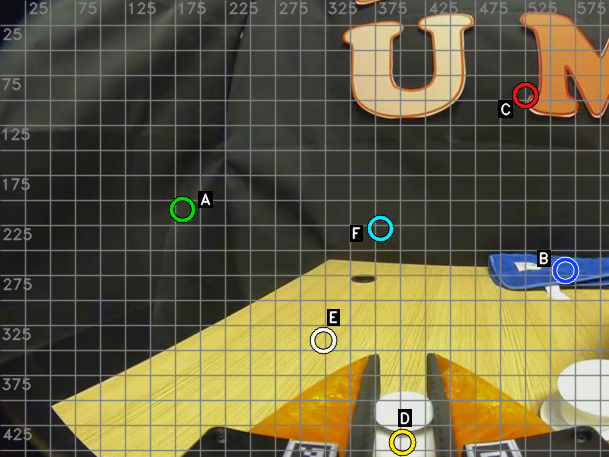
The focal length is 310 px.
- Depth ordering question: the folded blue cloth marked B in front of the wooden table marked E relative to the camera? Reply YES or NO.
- NO
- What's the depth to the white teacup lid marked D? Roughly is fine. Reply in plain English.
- 8cm from the camera.
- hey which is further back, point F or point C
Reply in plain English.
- Point F sits farther back.
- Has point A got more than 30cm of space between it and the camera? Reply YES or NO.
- YES
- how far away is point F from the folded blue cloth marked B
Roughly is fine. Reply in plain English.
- Roughly 46cm in a straight line.
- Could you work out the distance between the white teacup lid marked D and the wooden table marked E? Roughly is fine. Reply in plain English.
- Just about 33cm.
